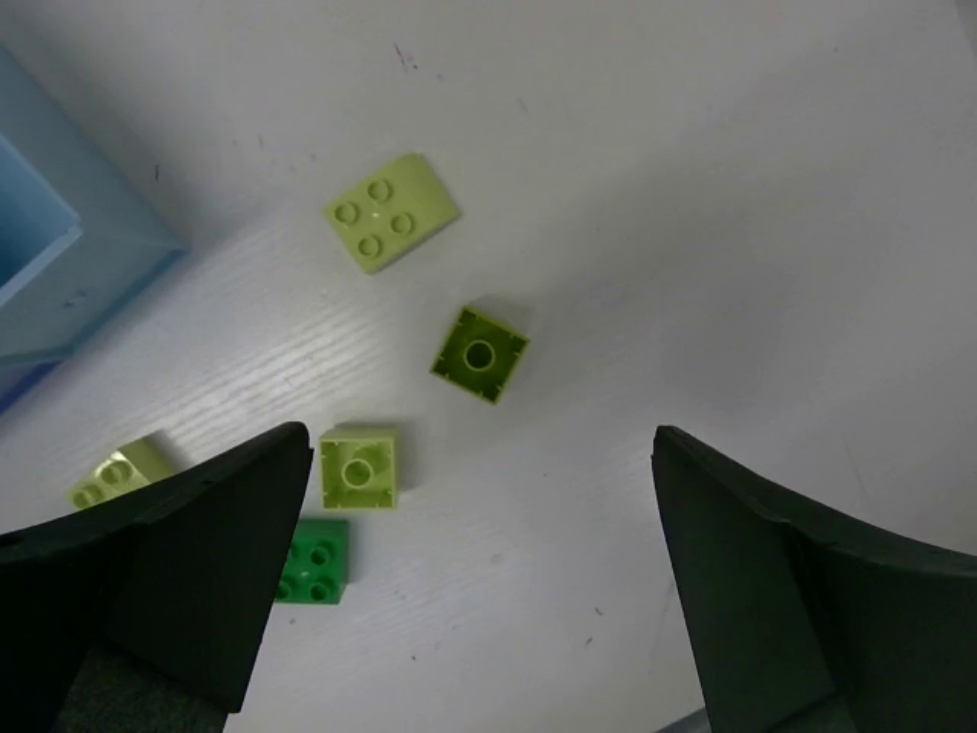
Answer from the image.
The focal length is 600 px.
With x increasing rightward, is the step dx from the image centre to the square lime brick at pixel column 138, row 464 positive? no
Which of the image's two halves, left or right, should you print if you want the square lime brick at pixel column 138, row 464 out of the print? right
